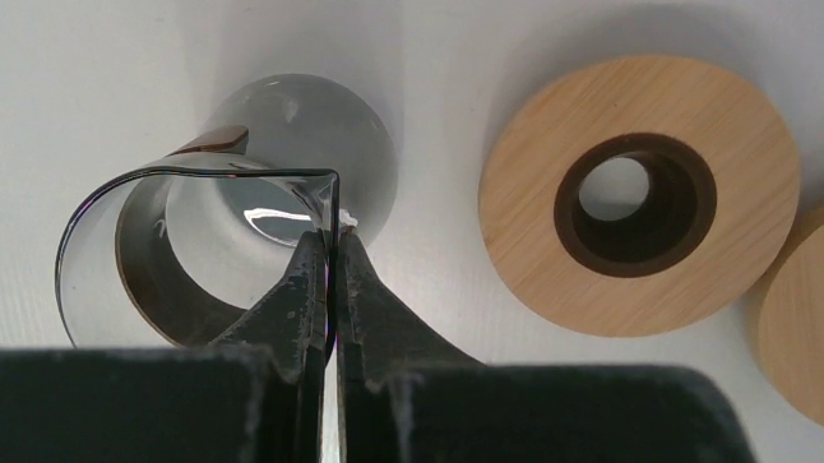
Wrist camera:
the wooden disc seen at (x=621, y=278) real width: 4.7in.
